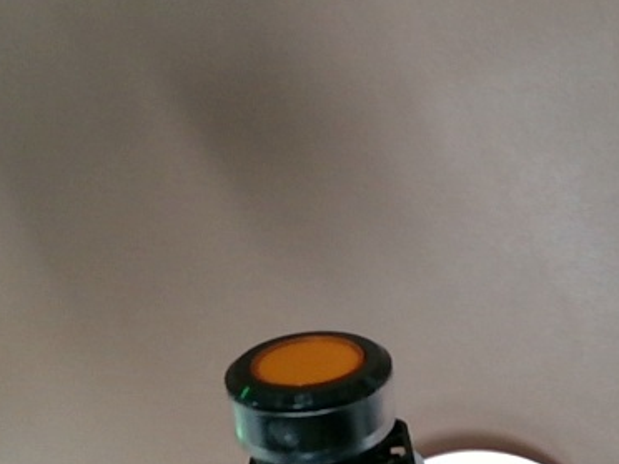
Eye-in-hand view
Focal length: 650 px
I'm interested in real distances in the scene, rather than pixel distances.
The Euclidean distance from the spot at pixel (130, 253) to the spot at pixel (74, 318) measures 6.5 centimeters.
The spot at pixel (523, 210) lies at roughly 39.1 centimeters from the camera.
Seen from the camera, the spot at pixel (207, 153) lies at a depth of 42.3 centimeters.
